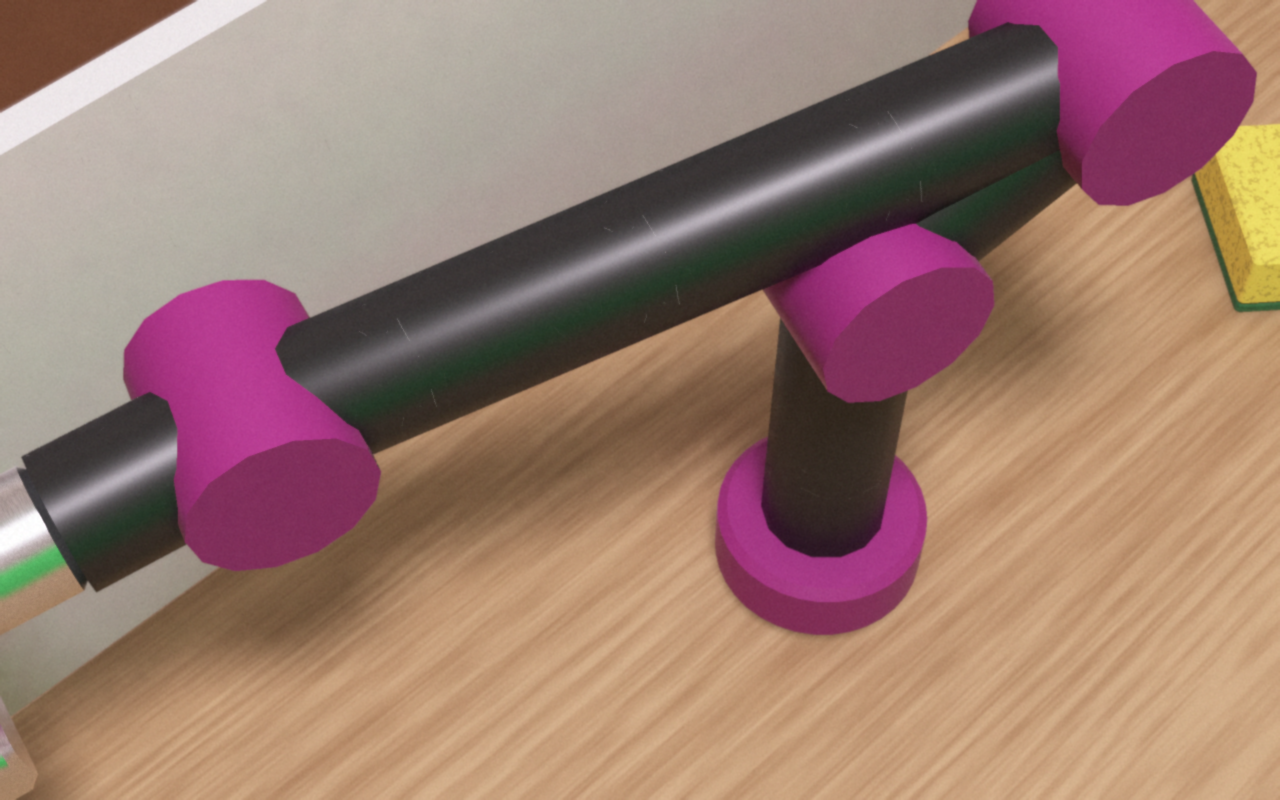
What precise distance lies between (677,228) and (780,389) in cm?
11.9

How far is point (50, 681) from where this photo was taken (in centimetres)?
102.9

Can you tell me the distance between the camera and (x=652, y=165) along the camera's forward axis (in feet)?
3.770

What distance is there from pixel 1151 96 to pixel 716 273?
150 mm

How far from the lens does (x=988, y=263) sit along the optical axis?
93.4cm

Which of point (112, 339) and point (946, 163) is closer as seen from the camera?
point (946, 163)

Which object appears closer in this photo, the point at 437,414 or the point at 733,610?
the point at 437,414

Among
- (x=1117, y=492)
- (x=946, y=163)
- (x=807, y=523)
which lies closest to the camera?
(x=946, y=163)

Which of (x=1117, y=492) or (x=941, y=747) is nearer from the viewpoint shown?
(x=941, y=747)

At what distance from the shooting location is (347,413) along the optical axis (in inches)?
24.84

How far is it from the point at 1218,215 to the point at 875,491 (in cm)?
27.9

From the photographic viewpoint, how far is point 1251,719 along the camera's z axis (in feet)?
2.591

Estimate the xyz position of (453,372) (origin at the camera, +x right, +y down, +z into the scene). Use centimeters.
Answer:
(-6.1, -0.9, 63.1)

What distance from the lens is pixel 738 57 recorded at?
1.144m

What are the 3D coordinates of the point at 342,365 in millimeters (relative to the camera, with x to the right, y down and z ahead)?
(-97, -11, 629)

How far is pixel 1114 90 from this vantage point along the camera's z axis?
0.614 meters

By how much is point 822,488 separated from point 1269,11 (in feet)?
1.519

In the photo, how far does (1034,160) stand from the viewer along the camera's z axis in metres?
0.641

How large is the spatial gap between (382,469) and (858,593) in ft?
0.729

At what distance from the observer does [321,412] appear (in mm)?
624

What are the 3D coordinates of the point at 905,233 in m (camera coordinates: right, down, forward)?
(0.089, -0.056, 0.647)

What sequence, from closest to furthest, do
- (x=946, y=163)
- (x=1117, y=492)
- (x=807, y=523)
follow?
(x=946, y=163) < (x=807, y=523) < (x=1117, y=492)

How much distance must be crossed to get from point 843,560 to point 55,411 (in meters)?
0.376
